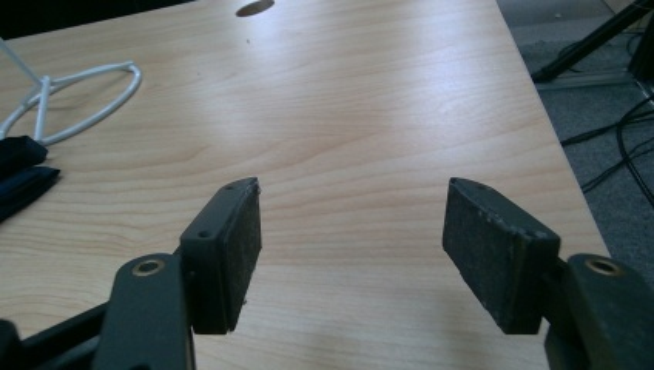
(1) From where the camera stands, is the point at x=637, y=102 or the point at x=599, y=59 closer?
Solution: the point at x=637, y=102
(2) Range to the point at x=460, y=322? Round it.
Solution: 12 centimeters
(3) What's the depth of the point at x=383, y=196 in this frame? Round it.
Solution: 16 centimeters
